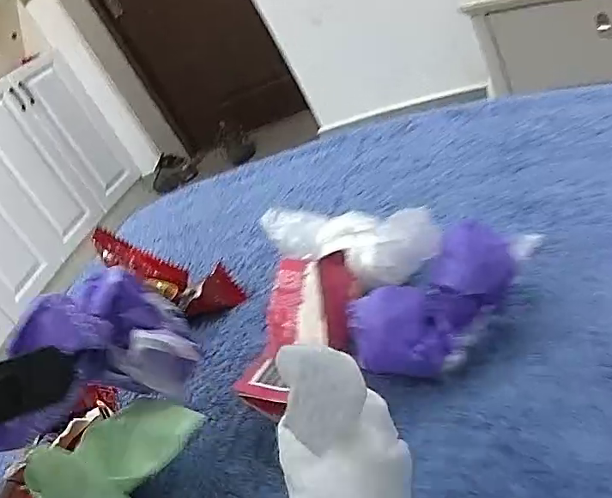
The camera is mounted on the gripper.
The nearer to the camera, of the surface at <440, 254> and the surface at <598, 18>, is the surface at <440, 254>.
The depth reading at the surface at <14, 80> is 78 inches.
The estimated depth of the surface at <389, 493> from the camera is 4 inches.
